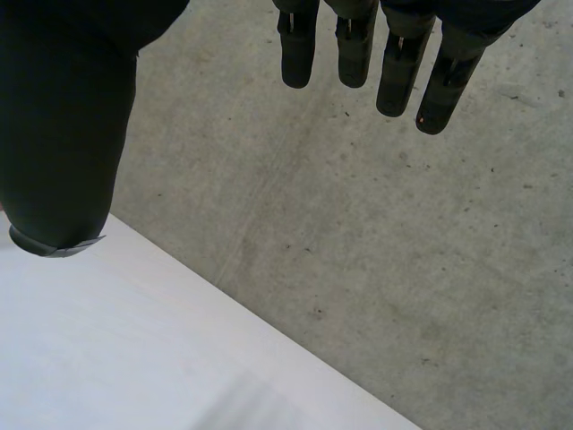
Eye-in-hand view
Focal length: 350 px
Q: distance between the surface at (x=440, y=262) and the surface at (x=531, y=344)? Give it in mm. -> Best guess: 185 mm.
Give me the difference in range between the surface at (x=339, y=371) and the surface at (x=531, y=344), the first being farther. Give it in mm. -> About 94 mm.
Estimate how far from the lens the surface at (x=207, y=25) is. Give it in mm. -> 742 mm.
What's the distance to the surface at (x=440, y=262) from the camera position? Give it in mm. -> 605 mm.
how much farther is the surface at (x=185, y=127) compared to the surface at (x=80, y=292)
Give it in mm. -> About 270 mm further away.
